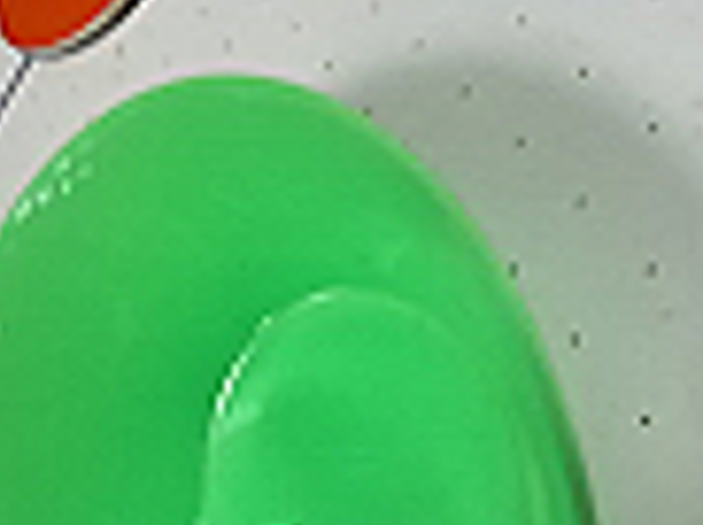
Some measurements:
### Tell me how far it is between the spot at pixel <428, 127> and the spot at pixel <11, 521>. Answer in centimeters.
16.8 centimeters or so.

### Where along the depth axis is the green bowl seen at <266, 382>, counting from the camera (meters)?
Depth: 0.224 meters.

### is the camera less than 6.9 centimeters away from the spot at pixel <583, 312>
no

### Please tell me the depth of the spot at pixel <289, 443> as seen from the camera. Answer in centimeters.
It's roughly 21.6 centimeters from the lens.

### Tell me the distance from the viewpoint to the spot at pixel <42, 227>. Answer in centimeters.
Approximately 20.4 centimeters.

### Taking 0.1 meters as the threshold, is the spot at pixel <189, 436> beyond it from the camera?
yes

